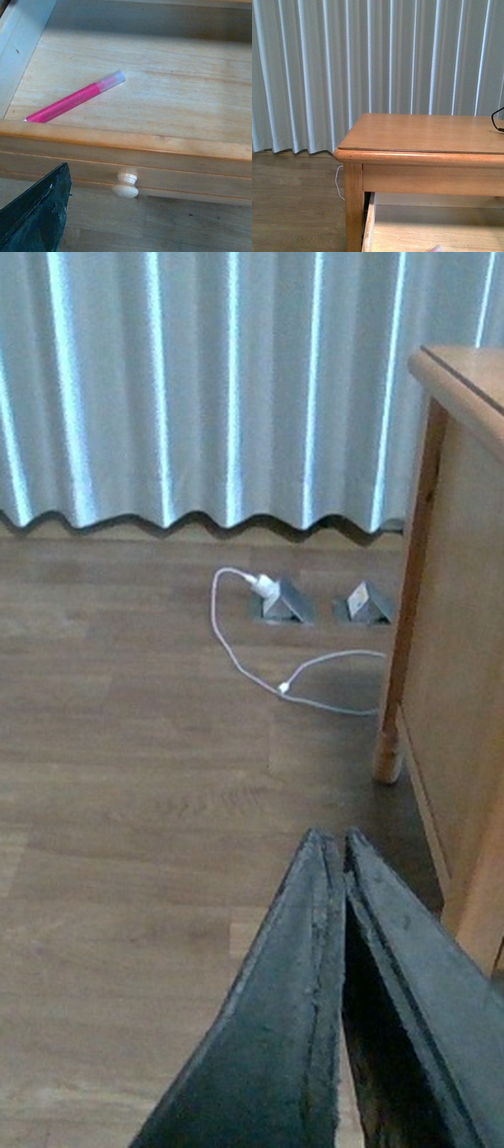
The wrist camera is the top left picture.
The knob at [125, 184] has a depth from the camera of 10.6 in.
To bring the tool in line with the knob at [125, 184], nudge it left.
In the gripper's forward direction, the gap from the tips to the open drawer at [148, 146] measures 3.7 in.
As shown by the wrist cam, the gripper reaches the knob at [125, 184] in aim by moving down.
